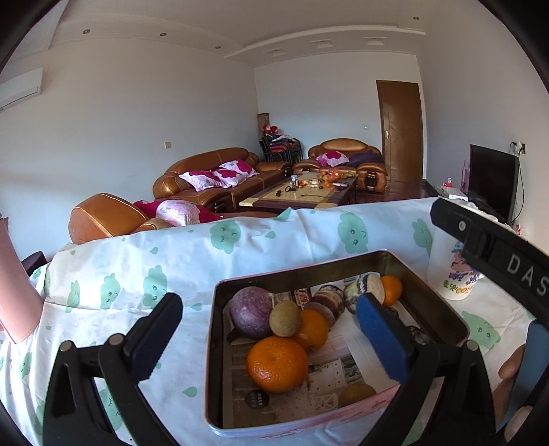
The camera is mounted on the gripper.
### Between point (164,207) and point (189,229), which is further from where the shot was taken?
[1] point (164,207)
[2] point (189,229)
[1]

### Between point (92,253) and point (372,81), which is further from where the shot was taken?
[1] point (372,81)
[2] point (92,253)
[1]

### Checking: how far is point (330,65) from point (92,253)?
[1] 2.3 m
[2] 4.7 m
[2]

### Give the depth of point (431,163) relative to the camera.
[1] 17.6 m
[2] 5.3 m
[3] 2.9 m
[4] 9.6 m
[3]

